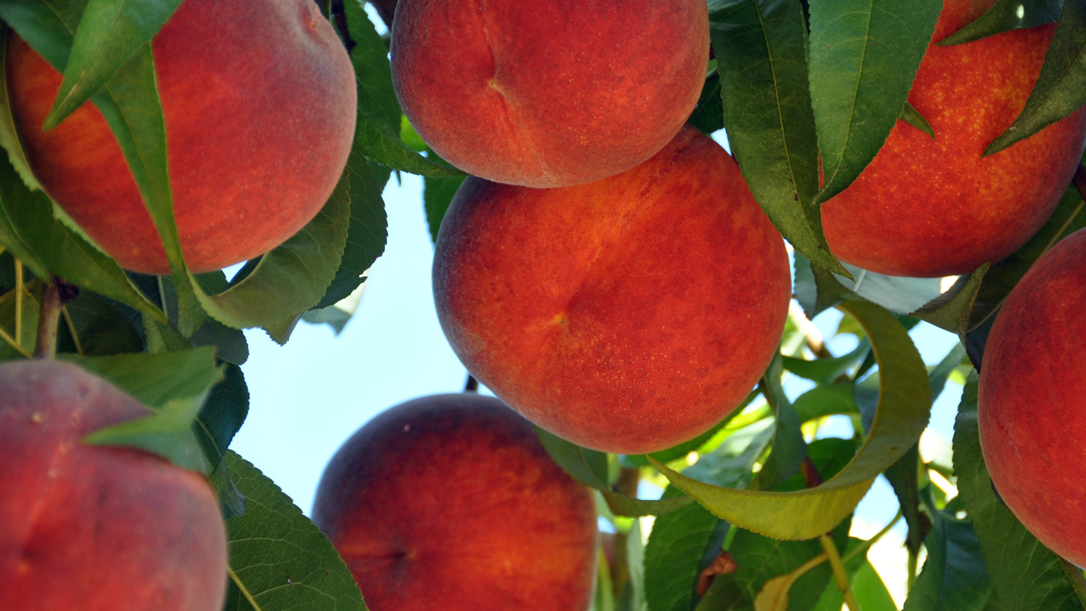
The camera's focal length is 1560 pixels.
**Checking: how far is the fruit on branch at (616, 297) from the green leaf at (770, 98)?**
Measured in 3D, the distance from the fruit on branch at (616, 297) to the green leaf at (770, 98) is 2.3 inches.

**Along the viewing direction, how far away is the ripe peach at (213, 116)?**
The range from the camera to the ripe peach at (213, 116) is 11.0 inches.

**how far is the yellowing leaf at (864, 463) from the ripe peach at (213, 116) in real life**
The real-world distance between the ripe peach at (213, 116) and the yellowing leaf at (864, 463) is approximately 7.0 inches.

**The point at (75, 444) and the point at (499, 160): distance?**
The straight-line distance between the point at (75, 444) and the point at (499, 160) is 4.6 inches.

